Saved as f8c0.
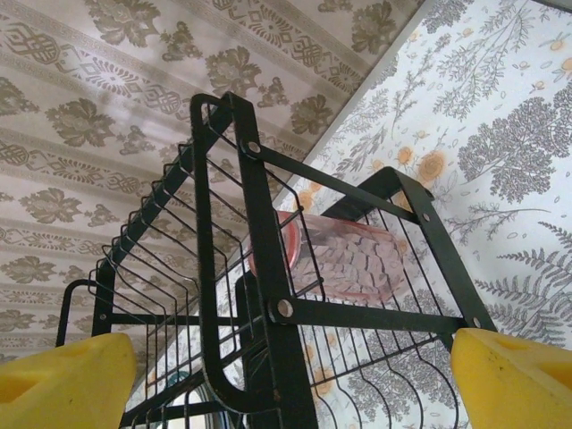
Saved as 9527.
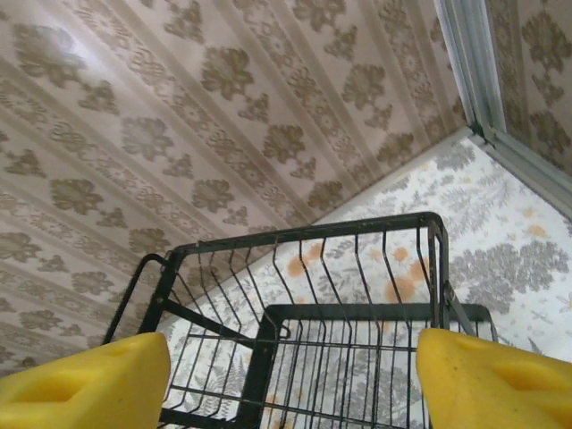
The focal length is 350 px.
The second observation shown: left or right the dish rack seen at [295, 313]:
Right.
